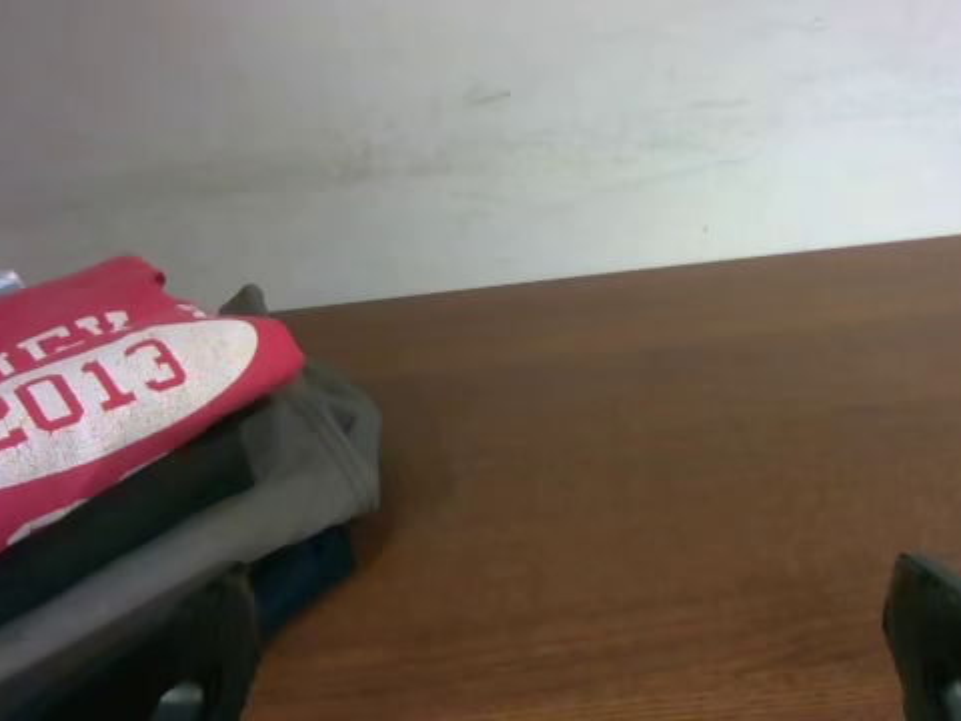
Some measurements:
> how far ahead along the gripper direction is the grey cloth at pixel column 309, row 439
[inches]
8.1 in.
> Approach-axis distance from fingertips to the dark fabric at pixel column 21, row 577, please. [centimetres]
11.3 cm.
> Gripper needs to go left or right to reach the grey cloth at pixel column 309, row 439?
Left.
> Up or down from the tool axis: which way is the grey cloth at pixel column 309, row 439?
Down.
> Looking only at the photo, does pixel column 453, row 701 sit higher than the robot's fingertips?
No.
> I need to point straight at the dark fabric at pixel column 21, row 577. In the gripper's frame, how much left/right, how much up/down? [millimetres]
Left by 213 mm and down by 110 mm.
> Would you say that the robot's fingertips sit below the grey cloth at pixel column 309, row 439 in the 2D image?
Yes.
